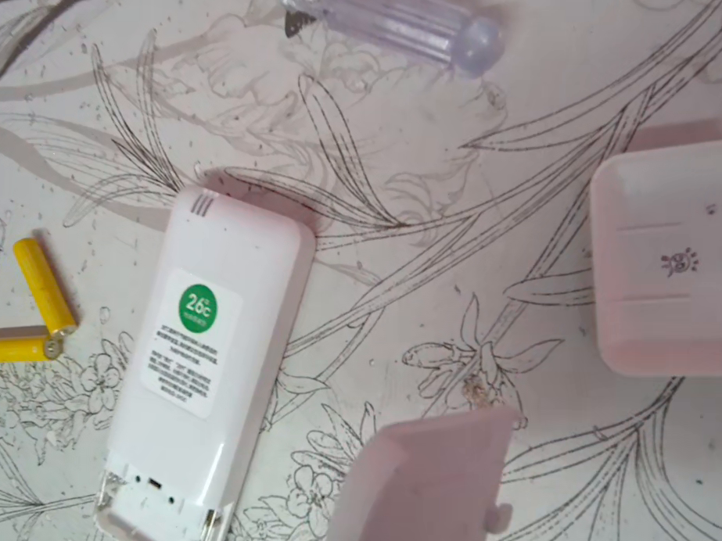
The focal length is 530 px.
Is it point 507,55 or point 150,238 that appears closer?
point 507,55

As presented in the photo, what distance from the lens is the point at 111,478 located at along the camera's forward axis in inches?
7.77

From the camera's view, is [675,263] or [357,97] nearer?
[675,263]

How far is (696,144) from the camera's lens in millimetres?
148

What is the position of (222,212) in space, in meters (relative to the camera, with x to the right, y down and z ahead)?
(-0.047, -0.018, 0.178)

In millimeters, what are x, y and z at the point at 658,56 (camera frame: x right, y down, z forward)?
(81, -55, 156)

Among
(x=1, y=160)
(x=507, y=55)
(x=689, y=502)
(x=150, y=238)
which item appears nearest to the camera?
(x=689, y=502)

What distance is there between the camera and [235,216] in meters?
0.18

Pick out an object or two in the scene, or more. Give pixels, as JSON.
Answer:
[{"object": "clear-handled screwdriver", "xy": [389, 5]}, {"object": "battery cover", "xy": [419, 512]}]

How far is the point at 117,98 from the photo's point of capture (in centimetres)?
21.6

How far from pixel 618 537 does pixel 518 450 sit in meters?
0.03

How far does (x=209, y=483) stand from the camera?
0.17 metres

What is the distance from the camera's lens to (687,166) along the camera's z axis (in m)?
0.15

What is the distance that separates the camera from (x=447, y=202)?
0.561 ft

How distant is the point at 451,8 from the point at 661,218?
8.1 cm

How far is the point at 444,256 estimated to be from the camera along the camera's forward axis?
170 mm
